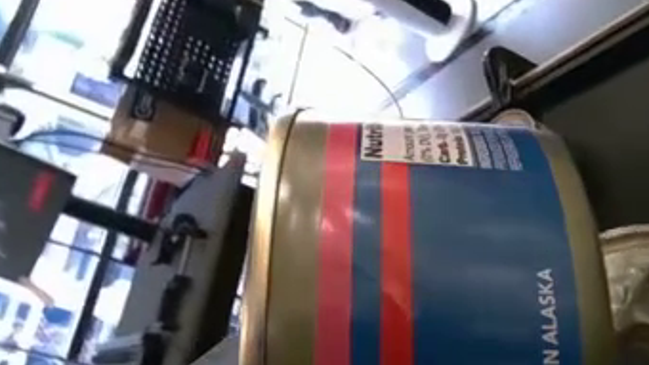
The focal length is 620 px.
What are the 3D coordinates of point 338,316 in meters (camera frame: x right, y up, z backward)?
(0.002, -0.016, -0.075)

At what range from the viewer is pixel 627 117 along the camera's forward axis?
0.469 metres

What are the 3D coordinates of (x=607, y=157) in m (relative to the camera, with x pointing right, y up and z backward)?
(0.221, 0.019, -0.472)

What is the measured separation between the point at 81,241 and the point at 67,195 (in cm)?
262.9

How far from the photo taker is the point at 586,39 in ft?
1.690

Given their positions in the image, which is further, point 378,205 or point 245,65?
point 245,65

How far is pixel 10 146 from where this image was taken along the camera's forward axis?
778 mm

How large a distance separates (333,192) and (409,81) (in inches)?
110.57

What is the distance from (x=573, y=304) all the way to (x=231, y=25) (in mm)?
2473

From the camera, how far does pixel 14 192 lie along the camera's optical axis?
867mm

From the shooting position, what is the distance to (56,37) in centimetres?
346.3

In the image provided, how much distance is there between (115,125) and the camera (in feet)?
7.304

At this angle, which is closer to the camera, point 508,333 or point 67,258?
point 508,333

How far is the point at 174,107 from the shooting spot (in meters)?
2.273

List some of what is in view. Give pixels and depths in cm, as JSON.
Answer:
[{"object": "labelled wall", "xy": [460, 224], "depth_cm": 8.1}, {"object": "blue-and-red-labelled tin", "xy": [422, 320], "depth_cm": 7.4}]

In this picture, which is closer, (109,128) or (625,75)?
(625,75)

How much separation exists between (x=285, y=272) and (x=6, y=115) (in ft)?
3.850

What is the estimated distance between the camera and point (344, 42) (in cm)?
346.0
